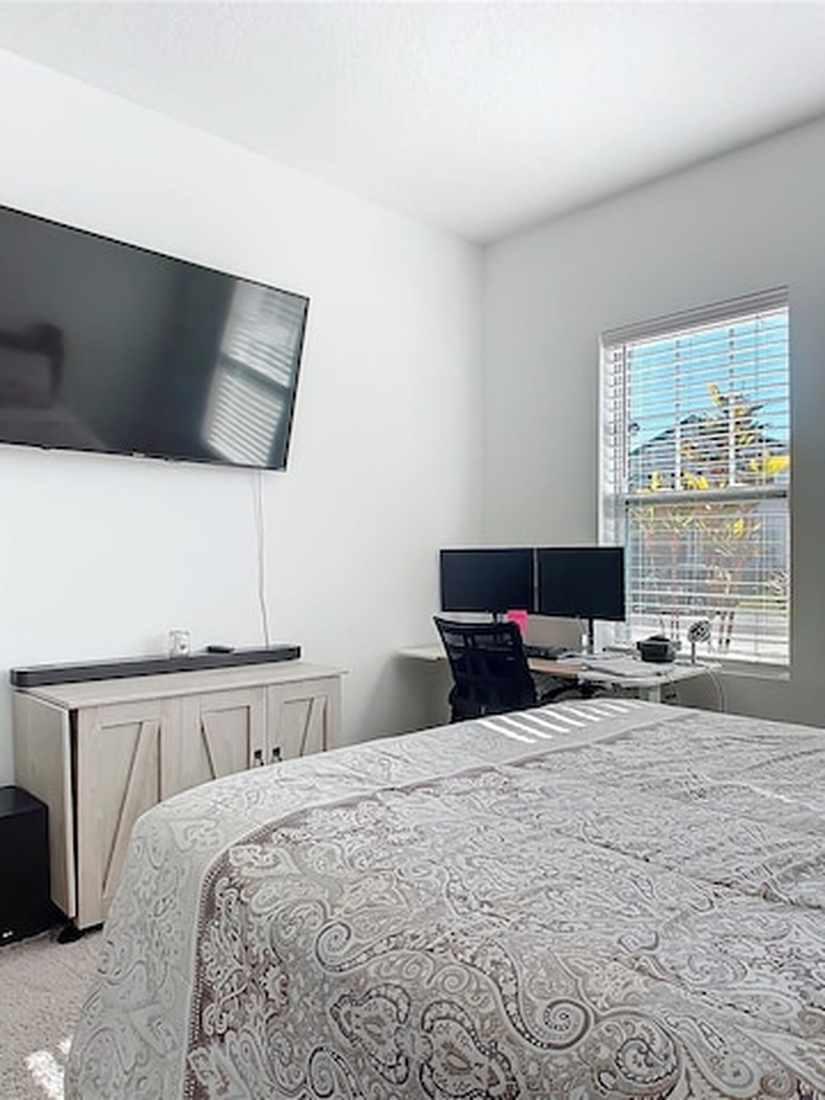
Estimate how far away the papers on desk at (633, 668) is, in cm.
330.3
